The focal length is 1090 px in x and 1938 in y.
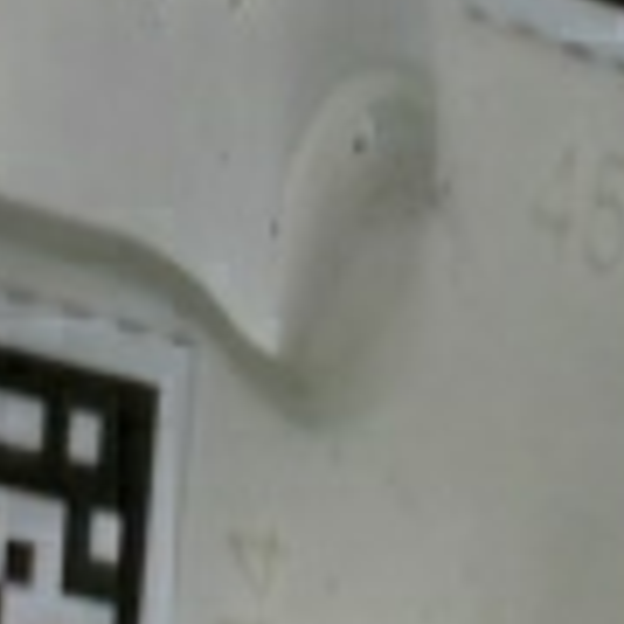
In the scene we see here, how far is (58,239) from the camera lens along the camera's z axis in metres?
0.097

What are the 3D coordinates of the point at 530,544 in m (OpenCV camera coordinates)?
(0.020, 0.012, 0.100)

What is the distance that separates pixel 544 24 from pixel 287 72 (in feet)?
0.383

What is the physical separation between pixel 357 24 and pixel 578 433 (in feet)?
0.377

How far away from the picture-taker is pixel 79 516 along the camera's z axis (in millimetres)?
95

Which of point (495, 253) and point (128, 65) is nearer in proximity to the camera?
point (495, 253)

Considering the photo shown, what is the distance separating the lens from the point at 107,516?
96 mm

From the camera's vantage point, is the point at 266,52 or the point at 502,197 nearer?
the point at 502,197

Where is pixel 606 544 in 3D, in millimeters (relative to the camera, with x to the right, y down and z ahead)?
(27, 12, 101)

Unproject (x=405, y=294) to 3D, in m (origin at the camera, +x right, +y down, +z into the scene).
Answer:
(0.008, -0.001, 0.098)

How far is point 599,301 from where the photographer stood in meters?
0.098

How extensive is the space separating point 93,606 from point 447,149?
3.8 cm

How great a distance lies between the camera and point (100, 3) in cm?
20.6

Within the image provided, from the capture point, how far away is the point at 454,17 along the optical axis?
9.4 centimetres

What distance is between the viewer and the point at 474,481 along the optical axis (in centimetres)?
9.9

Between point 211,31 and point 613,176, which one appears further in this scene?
point 211,31

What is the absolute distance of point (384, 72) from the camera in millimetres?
208

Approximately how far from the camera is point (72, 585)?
96mm
